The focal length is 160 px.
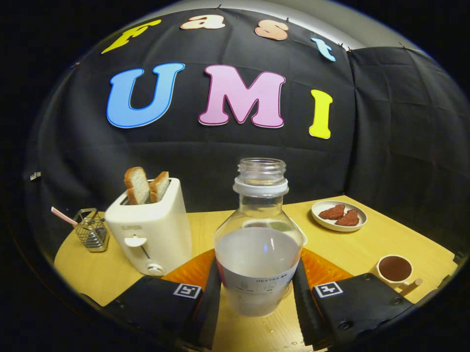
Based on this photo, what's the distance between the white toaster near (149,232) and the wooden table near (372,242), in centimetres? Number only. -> 53.0
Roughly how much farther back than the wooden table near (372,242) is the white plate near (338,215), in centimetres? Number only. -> 14.6
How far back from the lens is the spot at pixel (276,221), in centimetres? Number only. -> 9.4
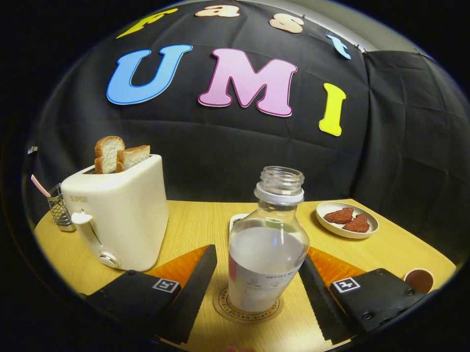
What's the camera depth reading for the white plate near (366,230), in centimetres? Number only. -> 29.3
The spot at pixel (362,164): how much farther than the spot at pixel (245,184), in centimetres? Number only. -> 18.9
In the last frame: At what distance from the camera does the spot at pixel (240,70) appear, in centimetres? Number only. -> 46.3
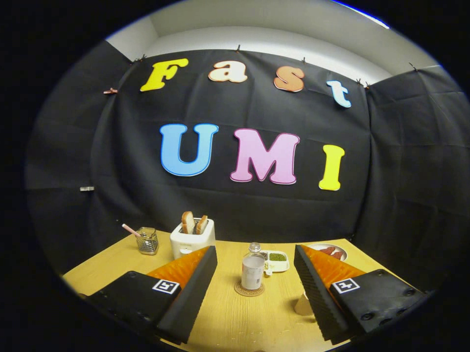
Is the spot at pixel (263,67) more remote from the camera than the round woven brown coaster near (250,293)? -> Yes.
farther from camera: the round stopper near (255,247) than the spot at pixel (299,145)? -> No.
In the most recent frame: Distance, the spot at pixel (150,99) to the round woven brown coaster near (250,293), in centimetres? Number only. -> 117.4
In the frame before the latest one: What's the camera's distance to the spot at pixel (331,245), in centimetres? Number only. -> 27.3
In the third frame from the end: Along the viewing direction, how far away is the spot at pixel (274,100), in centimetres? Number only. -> 59.9
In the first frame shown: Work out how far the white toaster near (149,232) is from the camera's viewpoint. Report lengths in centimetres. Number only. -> 18.9
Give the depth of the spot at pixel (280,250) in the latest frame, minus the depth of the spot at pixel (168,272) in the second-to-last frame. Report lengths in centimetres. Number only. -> 53.4
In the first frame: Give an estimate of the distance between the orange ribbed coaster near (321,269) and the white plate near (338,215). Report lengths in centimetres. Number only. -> 45.6
